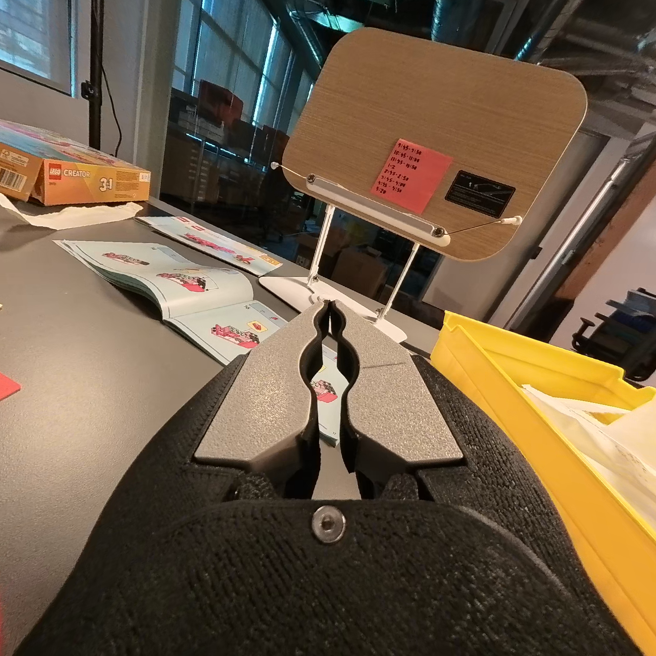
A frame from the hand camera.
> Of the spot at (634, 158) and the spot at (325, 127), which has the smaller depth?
The spot at (325, 127)
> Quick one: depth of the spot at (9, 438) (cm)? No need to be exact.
14 cm
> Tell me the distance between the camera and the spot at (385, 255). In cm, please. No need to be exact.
416 cm
